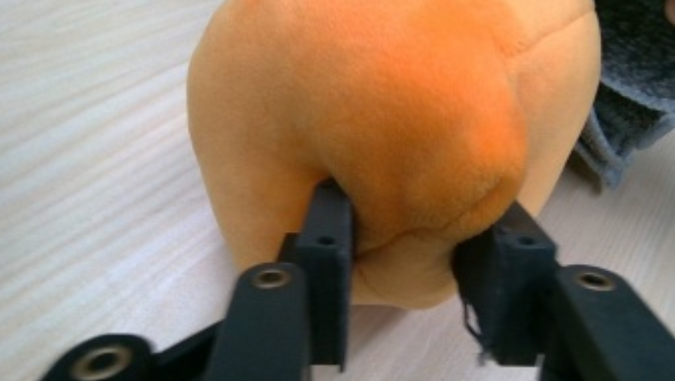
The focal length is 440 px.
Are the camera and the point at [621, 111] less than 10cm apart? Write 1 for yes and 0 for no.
0
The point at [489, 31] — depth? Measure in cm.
The point at [489, 31] sits about 7.9cm away.
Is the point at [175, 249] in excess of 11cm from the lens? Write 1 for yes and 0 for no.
1
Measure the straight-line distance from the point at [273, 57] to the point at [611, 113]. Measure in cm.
17.0cm or so.
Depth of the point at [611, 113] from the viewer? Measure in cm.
Maybe 18.6cm.
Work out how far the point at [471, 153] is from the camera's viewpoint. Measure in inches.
About 2.9in.
